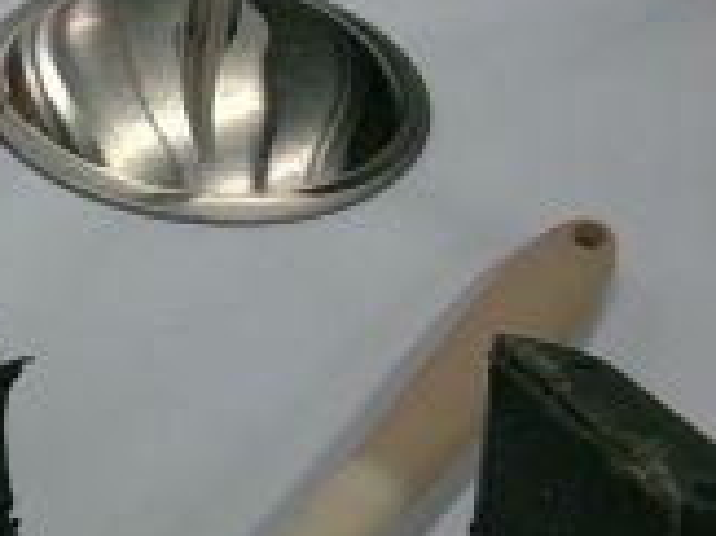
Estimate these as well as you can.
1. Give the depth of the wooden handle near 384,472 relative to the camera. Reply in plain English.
About 19.3 cm.
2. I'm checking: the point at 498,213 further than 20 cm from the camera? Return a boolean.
True
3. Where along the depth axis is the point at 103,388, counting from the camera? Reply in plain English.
Close to 21.0 cm.
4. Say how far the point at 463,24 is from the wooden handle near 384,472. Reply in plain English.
About 22.7 cm.
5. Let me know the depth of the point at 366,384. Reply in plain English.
The point at 366,384 sits about 22.9 cm away.
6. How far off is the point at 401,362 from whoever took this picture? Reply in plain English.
The camera is 23.7 cm from the point at 401,362.
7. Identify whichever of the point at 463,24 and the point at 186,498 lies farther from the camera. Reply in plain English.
The point at 463,24 is the more distant one.
